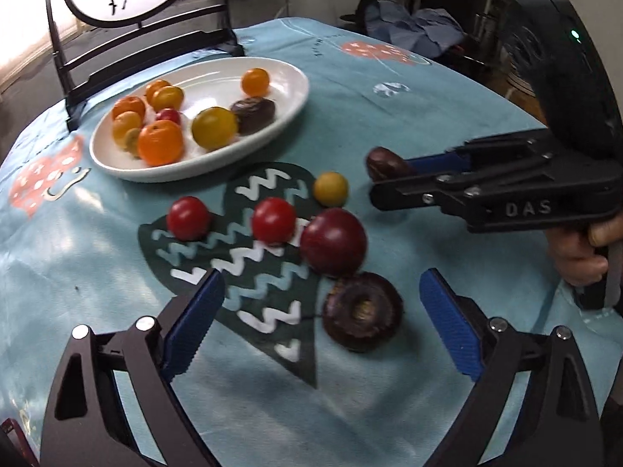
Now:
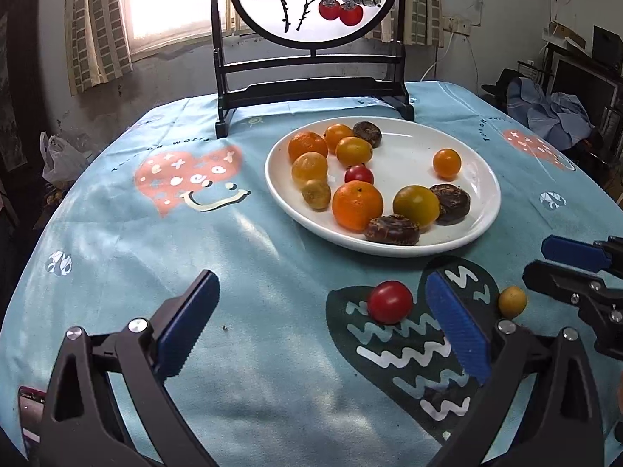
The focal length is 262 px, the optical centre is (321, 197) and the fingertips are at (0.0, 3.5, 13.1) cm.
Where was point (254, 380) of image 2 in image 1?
[100, 325]
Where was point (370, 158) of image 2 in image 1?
[183, 100]
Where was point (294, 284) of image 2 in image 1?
[116, 230]
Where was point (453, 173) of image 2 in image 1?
[263, 89]
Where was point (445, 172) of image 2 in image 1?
[253, 90]
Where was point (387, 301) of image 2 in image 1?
[180, 216]
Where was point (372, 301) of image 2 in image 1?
[167, 220]
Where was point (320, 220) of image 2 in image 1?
[135, 168]
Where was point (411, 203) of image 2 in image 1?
[204, 124]
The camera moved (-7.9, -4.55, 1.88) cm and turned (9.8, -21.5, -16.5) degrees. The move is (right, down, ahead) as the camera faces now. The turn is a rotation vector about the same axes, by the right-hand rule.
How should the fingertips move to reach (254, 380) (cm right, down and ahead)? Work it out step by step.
Match in image 1: (100, 325)
Lens distortion: too large to triangulate
Depth by eye ≈ 13.1 cm
Right of the camera ≈ -4.2 cm
Down from the camera ≈ 11.5 cm
From the fingertips = (right, down, depth) - fingertips = (-4.2, 11.5, 13.1) - (0.0, 3.5, 13.1) = (-4.2, 8.0, 0.0) cm
Between the fingers? no
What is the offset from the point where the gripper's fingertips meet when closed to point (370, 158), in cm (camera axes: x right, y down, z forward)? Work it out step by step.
Match in image 1: (183, 100)
Lens distortion: too large to triangulate
Depth by eye ≈ 29.5 cm
Right of the camera = (x - centre x) * depth / focal length = (370 - 321) * 29.5 / 262 = 5.5 cm
Down from the camera = (y - centre y) * depth / focal length = (158 - 197) * 29.5 / 262 = -4.4 cm
From the fingertips = (right, down, depth) - fingertips = (5.5, -4.4, 29.5) - (0.0, 3.5, 13.1) = (5.5, -7.9, 16.4) cm
Between the fingers? no
